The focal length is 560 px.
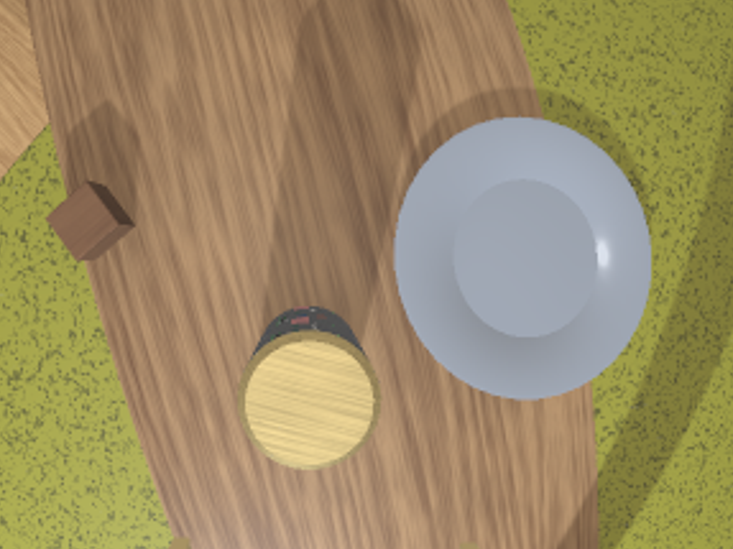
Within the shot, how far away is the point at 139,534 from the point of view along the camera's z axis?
14.16 inches

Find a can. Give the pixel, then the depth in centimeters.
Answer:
(310, 391), 24.5 centimeters

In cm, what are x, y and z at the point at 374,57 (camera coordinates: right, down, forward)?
(0.9, -14.6, 36.3)

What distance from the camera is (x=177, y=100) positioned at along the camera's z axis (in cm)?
35.1

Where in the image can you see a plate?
[522, 259]

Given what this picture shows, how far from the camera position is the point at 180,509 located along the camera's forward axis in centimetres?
36.1

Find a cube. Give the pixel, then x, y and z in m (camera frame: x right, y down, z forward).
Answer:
(90, 220), at (-0.163, -0.039, 0.313)

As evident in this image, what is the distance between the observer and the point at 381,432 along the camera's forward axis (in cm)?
37.4

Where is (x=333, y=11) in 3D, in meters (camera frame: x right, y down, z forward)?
(-0.016, -0.180, 0.359)

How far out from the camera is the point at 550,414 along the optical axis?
38.7 cm

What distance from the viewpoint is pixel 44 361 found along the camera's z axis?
34.8 cm

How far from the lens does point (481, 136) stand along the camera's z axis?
1.178 ft

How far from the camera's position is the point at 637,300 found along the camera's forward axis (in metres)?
0.38
